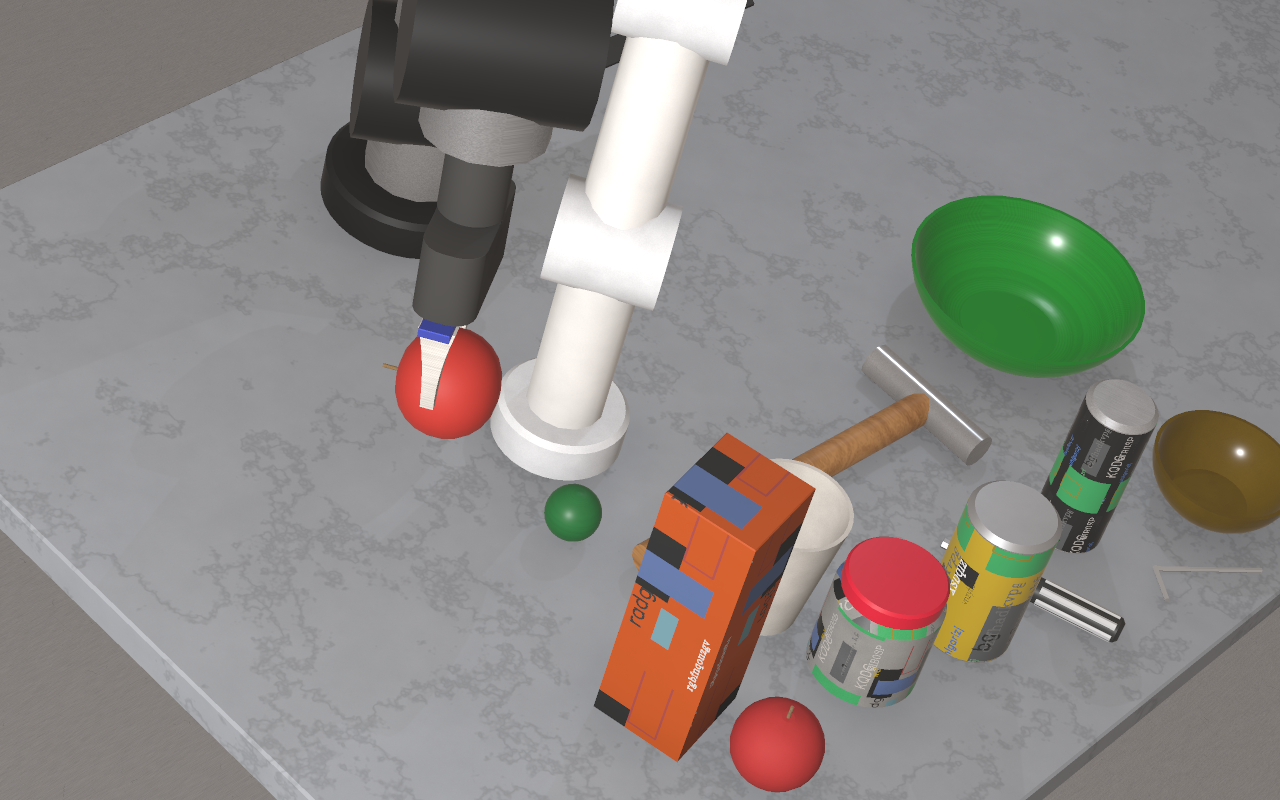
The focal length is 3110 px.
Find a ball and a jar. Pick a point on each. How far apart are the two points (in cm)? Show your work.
Ball: pixel (573, 512), depth ≈ 211.5 cm
Jar: pixel (878, 622), depth ≈ 203.6 cm
Offset in the image plane ≈ 21.3 cm
Depth offset = 211.5 − 203.6 = 7.9 cm
Distance = √(offset in the image plane² + depth offset²) = √(21.3² + 7.9²) = 22.7 cm
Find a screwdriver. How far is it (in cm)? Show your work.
Position in the image: (1074, 608)
Opposite edges: (1036, 589), (1120, 631)
Size in pixels = √((1120 − 1036)² + (631 − 589)²) = 94 px
Physical size ≈ 6.5 cm
Distance = focal length × physical size / size in pixels = 3110 × 6.5 / 94 = 215.1 cm
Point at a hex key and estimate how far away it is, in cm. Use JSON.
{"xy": [1197, 569], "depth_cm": 225.7}
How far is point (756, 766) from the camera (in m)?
1.994
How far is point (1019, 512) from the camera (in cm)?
208.4
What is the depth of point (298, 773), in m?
1.953
